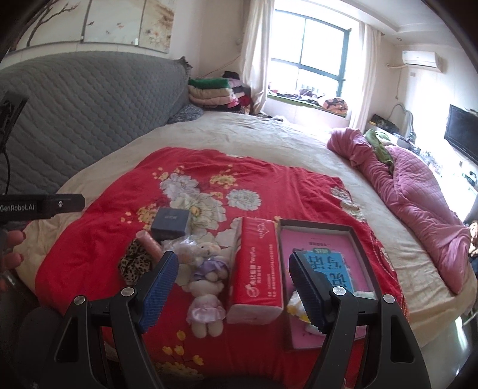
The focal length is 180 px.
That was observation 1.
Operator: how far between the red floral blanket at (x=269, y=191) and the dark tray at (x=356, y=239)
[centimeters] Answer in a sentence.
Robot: It's about 31.4cm.
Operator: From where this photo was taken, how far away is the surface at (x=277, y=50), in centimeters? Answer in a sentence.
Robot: It's about 250.3cm away.
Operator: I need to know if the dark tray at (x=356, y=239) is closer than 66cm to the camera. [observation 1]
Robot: yep
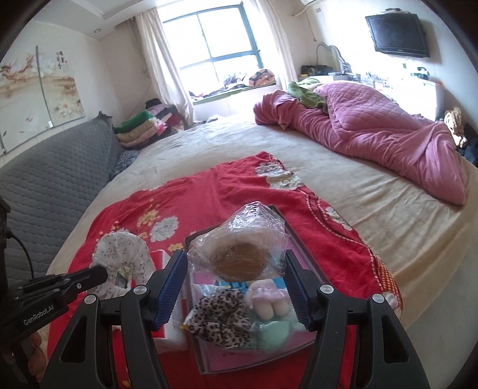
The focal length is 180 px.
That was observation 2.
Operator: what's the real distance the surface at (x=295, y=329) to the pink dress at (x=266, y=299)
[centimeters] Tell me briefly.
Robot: Approximately 6.2cm.
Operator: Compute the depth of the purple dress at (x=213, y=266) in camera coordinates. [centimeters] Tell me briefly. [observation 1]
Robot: 31.1cm.
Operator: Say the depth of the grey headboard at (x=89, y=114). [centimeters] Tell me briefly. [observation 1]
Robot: About 56.0cm from the camera.
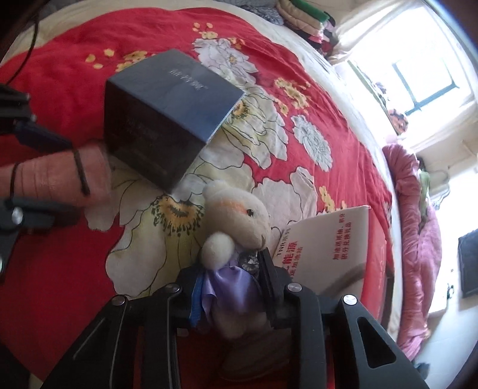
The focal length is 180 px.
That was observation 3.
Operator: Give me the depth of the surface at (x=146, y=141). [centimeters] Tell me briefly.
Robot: About 9.7cm.
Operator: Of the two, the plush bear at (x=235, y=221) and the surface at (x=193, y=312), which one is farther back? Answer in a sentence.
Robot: The more distant is the plush bear at (x=235, y=221).
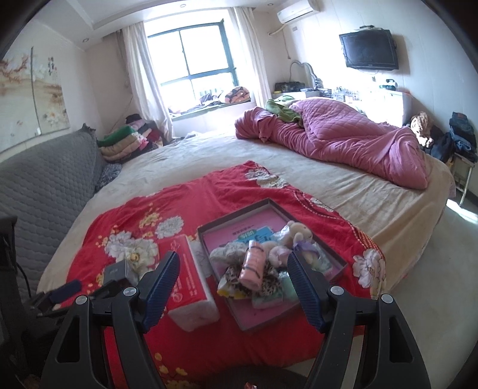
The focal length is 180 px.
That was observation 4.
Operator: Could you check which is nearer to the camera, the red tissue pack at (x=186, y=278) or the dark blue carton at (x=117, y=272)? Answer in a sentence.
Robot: It looks like the red tissue pack is nearer.
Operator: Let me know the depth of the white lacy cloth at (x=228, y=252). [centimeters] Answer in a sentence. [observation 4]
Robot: It's about 33.4cm away.
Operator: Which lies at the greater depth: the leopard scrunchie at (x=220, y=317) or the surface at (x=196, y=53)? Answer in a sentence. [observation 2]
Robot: That would be the surface at (x=196, y=53).
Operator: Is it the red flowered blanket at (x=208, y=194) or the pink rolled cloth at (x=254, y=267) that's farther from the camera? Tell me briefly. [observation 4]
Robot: The red flowered blanket, by depth.
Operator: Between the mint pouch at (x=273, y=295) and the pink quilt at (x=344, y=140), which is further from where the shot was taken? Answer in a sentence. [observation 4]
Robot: I'd go with the pink quilt.
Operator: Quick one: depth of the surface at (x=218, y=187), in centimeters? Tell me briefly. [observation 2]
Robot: Somewhere near 61.5cm.
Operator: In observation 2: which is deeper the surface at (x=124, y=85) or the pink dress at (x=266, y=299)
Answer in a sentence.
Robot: The surface at (x=124, y=85) is further away.
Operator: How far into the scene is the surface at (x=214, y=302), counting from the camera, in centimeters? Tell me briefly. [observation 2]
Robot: Roughly 22.3cm.
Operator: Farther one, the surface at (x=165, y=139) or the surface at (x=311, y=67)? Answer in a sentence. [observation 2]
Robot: It's the surface at (x=311, y=67).
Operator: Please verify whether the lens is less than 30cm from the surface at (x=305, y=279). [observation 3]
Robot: yep
